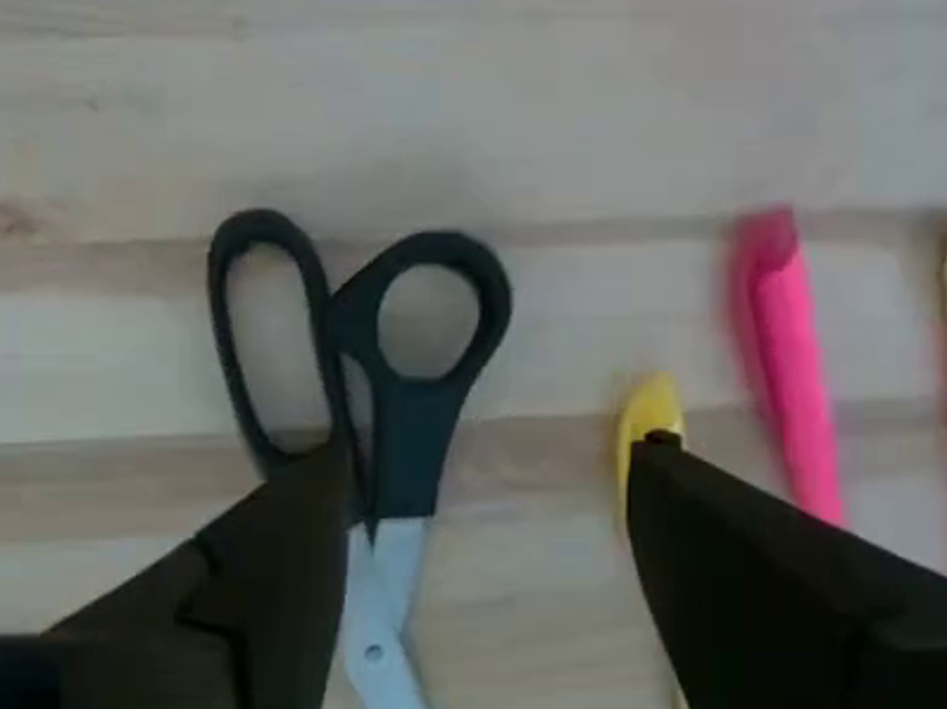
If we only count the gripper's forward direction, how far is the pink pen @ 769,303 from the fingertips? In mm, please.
77 mm
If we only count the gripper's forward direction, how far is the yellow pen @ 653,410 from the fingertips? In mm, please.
73 mm
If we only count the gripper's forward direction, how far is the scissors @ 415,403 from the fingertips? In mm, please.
68 mm
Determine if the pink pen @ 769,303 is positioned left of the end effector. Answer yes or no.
no
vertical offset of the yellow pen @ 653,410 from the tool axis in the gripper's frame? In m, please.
0.028 m down
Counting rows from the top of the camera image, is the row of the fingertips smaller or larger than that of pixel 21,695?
smaller
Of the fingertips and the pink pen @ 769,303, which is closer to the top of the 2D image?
the pink pen @ 769,303
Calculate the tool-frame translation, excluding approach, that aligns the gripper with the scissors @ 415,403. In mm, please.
9 mm to the left and 23 mm down
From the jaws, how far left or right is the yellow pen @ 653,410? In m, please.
0.049 m to the right
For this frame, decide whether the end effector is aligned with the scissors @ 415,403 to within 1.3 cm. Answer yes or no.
no
